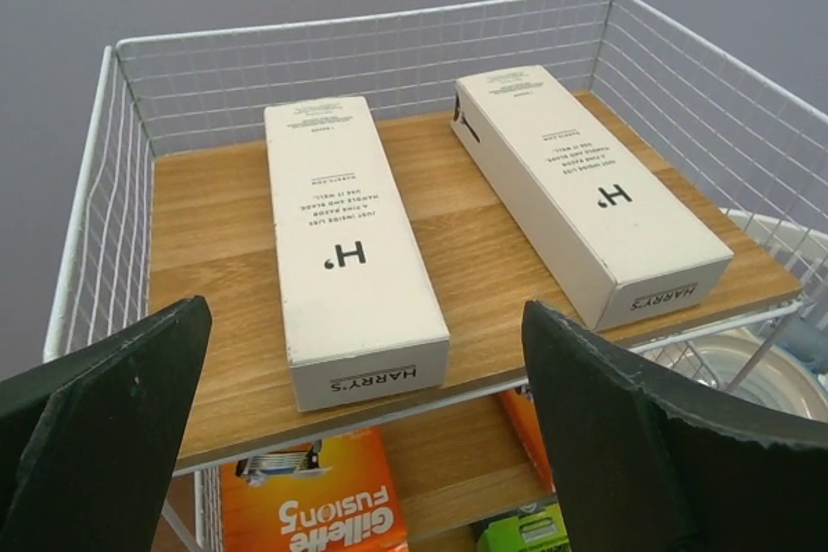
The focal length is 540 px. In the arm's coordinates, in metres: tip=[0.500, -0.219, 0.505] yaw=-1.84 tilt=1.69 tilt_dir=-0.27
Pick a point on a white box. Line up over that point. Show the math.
White box: pixel (628, 253)
Where the gripper would land: (368, 385)
Gap right in the picture ≈ 0.102 m
Gap up in the picture ≈ 0.057 m
Picture right, in the arm's axes = (cos(yaw), sin(yaw)) = (cos(-1.84), sin(-1.84)) = (-0.266, -0.964)
Picture up, in the arm's axes = (-sin(yaw), cos(yaw)) = (0.964, -0.266)
Move = gap right × picture right + gap up × picture up = 0.102 × (-0.266, -0.964) + 0.057 × (0.964, -0.266) = (0.028, -0.113) m
Target = tip + move = (0.500, -0.219) + (0.028, -0.113) = (0.528, -0.332) m
Length of the move = √(0.028² + (-0.113)²) = 0.116 m
Already lined up (within 0.02 m)? 0.116 ≥ 0.02, so no
